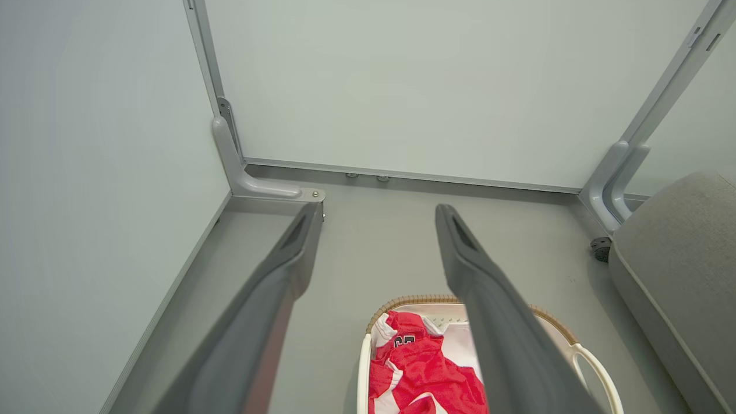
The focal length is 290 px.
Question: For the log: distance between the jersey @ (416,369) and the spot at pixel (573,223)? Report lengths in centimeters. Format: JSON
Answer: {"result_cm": 65.9}

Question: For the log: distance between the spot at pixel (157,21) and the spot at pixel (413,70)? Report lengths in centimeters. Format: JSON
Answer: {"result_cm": 43.5}

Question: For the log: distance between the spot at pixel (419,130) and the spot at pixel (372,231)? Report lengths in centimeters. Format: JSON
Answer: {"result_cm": 26.8}

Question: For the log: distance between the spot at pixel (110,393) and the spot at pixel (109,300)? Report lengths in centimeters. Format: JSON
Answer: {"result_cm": 12.3}

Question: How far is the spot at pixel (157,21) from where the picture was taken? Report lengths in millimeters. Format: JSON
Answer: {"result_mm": 356}

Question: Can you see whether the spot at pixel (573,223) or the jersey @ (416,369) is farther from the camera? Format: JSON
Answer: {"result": "spot at pixel (573,223)"}

